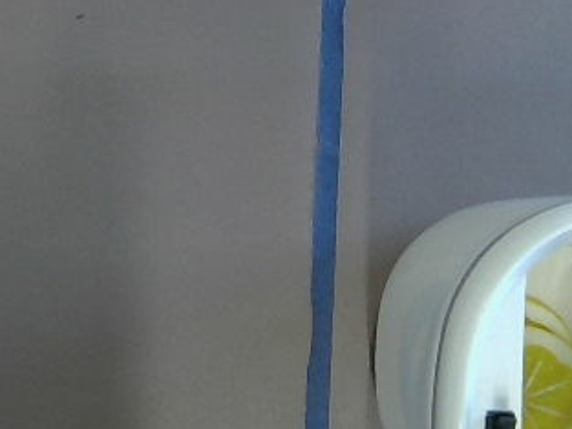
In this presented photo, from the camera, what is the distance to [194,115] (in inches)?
14.45

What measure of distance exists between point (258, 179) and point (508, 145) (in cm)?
11.0

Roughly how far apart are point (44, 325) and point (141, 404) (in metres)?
0.055

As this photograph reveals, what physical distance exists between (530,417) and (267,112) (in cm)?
17.4

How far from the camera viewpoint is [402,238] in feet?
1.238

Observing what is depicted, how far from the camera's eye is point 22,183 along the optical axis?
0.361 m

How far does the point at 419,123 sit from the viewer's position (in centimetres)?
37.6

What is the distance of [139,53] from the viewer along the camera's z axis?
0.364m

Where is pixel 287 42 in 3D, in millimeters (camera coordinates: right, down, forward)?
(1, -75, 370)

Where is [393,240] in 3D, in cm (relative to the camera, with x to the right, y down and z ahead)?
(4.7, 1.1, 37.7)

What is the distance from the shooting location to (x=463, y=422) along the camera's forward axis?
0.240 meters

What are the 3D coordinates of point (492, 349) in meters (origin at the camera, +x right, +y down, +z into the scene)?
(0.057, 0.038, 0.245)

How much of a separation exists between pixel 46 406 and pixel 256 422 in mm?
93

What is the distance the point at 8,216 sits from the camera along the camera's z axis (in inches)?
14.22

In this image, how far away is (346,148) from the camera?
1.226 ft

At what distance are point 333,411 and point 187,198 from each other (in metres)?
0.114

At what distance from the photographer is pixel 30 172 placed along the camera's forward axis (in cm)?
36.1

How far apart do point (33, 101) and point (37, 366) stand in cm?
11.7
